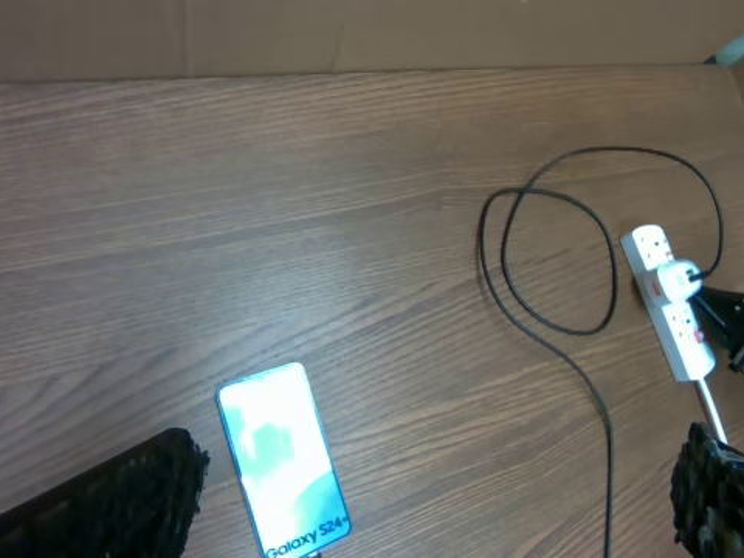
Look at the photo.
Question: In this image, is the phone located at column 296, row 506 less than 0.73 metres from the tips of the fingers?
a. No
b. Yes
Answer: b

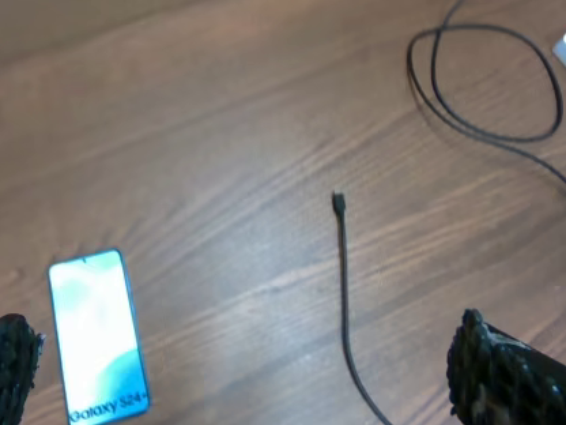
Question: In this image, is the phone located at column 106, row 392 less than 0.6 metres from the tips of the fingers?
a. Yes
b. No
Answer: a

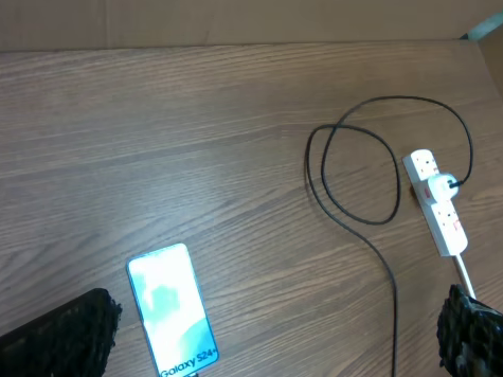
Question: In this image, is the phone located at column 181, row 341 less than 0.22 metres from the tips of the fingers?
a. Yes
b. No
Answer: b

